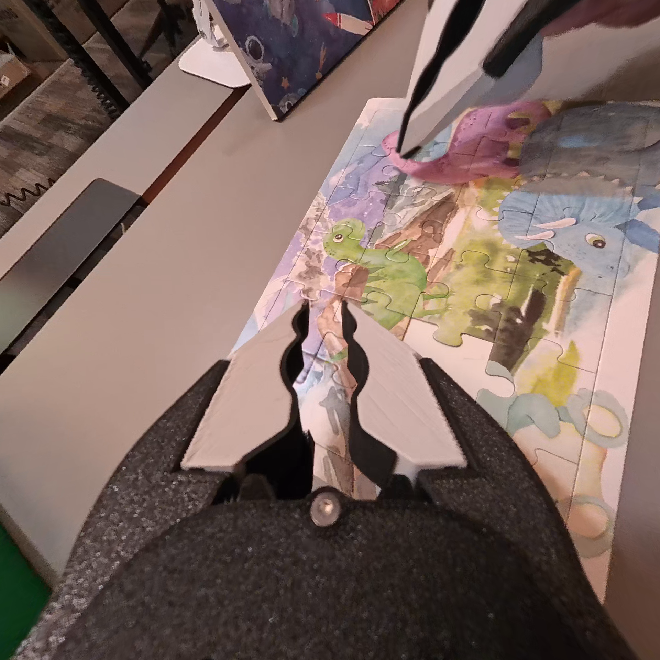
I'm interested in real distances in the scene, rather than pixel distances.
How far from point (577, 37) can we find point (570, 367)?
0.271 metres

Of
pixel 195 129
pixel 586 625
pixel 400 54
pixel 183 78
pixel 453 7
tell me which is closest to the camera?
pixel 586 625

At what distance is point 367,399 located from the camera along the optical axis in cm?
7.9

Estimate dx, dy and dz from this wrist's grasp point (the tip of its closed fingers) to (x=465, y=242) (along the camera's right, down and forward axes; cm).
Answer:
(8.9, -4.3, 2.8)

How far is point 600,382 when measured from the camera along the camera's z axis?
136 mm

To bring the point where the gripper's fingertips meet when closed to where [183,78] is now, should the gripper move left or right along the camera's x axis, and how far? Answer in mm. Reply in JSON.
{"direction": "left", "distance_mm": 192}

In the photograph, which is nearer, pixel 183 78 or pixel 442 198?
pixel 442 198

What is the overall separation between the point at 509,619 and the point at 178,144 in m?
0.414

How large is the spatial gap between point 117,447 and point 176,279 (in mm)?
132

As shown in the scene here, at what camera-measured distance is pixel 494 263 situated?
0.171m

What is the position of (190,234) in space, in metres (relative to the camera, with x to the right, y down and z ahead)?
(-0.126, -0.087, 0.250)

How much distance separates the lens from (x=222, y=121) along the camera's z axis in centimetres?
30.2

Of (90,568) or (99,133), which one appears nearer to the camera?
(90,568)

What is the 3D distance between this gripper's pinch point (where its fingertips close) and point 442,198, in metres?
0.121

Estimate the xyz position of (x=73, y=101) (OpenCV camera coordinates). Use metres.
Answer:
(-1.956, -1.741, 2.111)

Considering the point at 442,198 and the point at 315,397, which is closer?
the point at 315,397

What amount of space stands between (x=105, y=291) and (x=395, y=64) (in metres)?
0.345

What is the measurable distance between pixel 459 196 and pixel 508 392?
13.6 centimetres

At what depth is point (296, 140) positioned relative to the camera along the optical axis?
0.260 metres

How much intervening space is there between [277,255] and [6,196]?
2708 millimetres

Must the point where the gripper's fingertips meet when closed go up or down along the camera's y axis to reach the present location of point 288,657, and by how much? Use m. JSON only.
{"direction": "down", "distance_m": 0.058}

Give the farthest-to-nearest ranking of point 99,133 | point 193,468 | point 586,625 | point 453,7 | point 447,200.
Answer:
1. point 99,133
2. point 447,200
3. point 453,7
4. point 193,468
5. point 586,625

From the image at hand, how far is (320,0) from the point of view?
25.2 centimetres

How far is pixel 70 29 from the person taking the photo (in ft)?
7.724

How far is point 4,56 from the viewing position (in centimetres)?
227.3

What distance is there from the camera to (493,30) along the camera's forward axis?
0.405 feet

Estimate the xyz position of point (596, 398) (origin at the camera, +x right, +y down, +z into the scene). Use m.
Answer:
(0.129, 0.033, 0.134)
